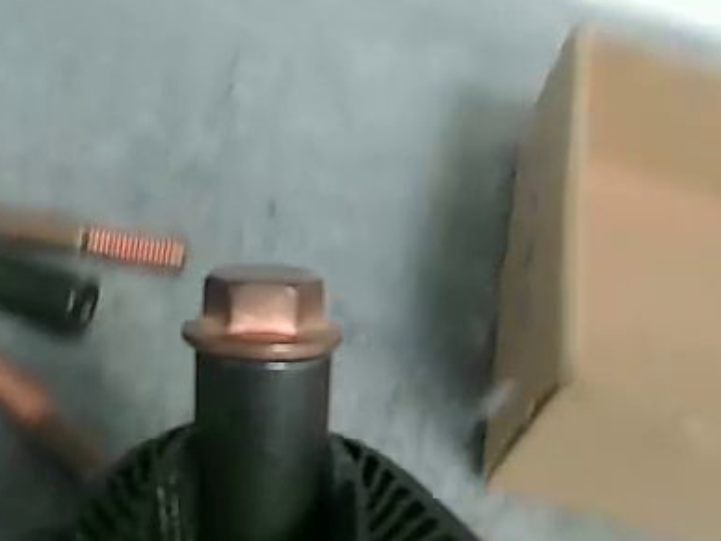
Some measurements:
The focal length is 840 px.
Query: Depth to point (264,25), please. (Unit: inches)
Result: 13.2 inches
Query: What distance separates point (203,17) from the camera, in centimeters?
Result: 33.0 centimeters
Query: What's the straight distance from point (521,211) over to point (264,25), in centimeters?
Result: 13.9 centimeters
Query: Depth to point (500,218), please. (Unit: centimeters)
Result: 28.5 centimeters
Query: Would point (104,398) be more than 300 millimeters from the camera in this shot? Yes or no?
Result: No
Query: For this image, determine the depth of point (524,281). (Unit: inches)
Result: 9.0 inches
